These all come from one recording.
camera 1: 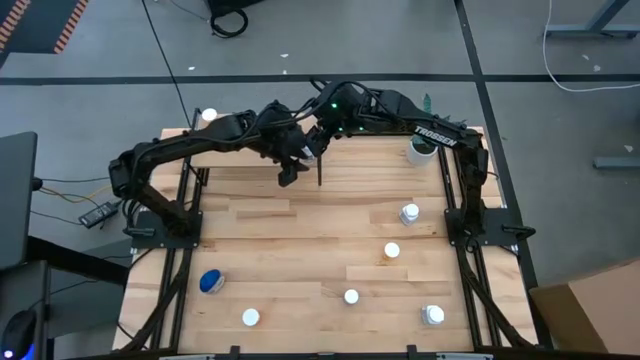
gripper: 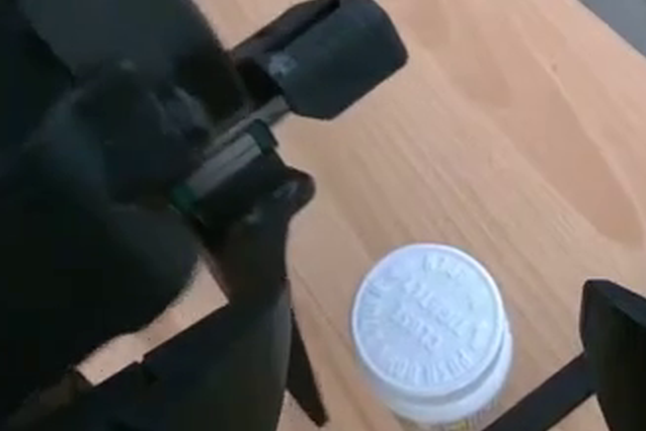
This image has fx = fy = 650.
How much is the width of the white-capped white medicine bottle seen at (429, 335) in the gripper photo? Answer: 4.4 cm
